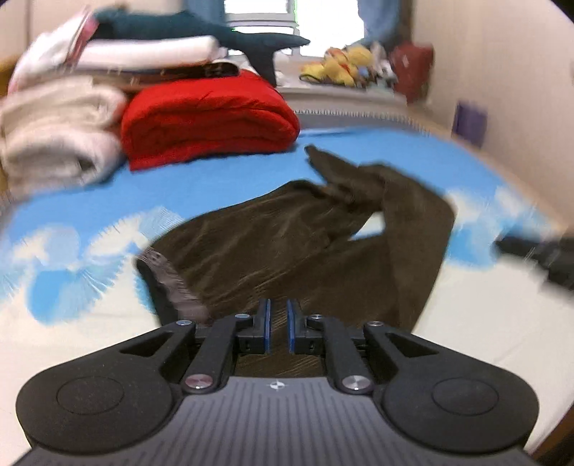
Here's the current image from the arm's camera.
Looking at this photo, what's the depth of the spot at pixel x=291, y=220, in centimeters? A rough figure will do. about 53 cm
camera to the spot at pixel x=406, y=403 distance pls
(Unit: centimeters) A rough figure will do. about 5 cm
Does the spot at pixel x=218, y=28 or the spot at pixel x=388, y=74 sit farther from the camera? the spot at pixel x=388, y=74
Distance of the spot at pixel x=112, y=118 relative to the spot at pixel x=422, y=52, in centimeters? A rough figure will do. about 153 cm
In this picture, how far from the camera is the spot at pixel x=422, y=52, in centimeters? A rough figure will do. about 105 cm
